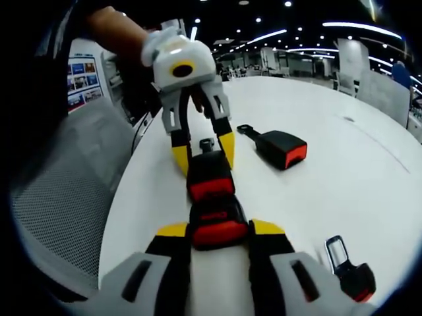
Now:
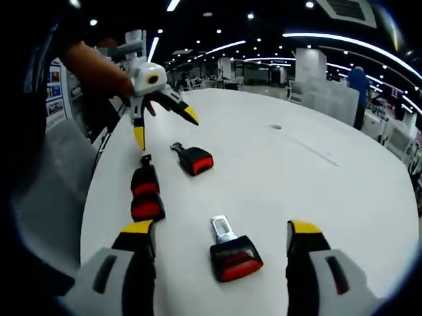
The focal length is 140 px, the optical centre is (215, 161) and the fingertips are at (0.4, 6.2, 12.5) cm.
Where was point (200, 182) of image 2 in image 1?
[293, 179]
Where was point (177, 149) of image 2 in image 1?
[247, 132]
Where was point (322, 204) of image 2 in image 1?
out of view
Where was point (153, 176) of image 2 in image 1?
[225, 167]
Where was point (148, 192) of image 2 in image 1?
[221, 192]
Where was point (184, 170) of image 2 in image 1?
[266, 161]
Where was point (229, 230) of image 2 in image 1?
[346, 258]
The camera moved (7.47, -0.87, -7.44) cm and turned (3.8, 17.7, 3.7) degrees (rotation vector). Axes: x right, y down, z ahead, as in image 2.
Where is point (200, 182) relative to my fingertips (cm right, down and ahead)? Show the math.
In image 1: (293, 179)
Lens distortion: too large to triangulate
Depth by eye ≈ 24.9 cm
Right of the camera ≈ -2.8 cm
Down from the camera ≈ 3.9 cm
From the fingertips = (right, down, depth) − fingertips = (-2.8, 3.9, 24.9) − (0.4, 6.2, 12.5) = (-3.2, -2.3, 12.4) cm
Between the fingers? no
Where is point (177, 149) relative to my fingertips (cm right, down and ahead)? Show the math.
In image 1: (247, 132)
Lens distortion: too large to triangulate
Depth by eye ≈ 34.1 cm
Right of the camera ≈ -9.6 cm
Down from the camera ≈ -3.1 cm
From the fingertips = (right, down, depth) − fingertips = (-9.6, -3.1, 34.1) − (0.4, 6.2, 12.5) = (-10.0, -9.3, 21.6) cm
Between the fingers? no
